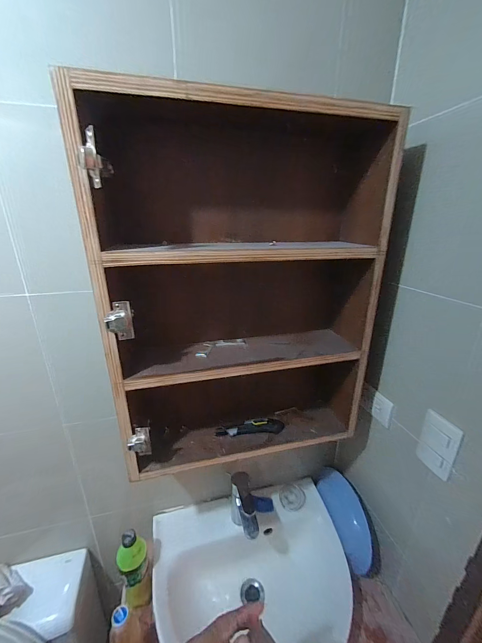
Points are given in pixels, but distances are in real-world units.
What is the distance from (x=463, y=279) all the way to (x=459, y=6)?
432 millimetres

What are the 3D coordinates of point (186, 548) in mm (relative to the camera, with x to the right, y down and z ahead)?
(-139, 580, 697)

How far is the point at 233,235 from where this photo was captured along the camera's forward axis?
55.8cm

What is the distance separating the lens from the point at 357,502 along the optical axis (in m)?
0.696

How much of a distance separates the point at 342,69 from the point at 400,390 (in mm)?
654

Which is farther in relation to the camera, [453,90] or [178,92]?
[453,90]

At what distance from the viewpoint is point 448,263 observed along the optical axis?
0.480 metres

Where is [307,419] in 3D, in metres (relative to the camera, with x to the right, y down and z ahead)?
(0.161, 0.239, 0.663)

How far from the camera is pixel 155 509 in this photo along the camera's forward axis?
80.6cm

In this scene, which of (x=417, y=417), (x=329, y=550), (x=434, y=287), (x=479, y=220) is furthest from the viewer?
(x=329, y=550)

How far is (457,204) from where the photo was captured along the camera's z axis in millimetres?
457

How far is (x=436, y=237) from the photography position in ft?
1.631

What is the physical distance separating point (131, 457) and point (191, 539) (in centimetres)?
37.2

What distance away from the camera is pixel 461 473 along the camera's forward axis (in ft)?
1.535

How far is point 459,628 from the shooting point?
0.499 metres

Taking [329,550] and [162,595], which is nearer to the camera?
[162,595]

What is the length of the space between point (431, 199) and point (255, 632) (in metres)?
0.740

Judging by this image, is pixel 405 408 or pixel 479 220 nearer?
pixel 479 220

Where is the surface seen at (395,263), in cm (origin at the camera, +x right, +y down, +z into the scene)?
(32.9, -12.2, 58.0)

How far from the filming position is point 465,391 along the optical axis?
47.0 centimetres

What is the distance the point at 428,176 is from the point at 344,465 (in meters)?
0.759

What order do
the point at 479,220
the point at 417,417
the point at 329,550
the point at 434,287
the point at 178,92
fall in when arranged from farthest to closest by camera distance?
the point at 329,550 → the point at 417,417 → the point at 434,287 → the point at 479,220 → the point at 178,92

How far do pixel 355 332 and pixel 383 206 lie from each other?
248 mm
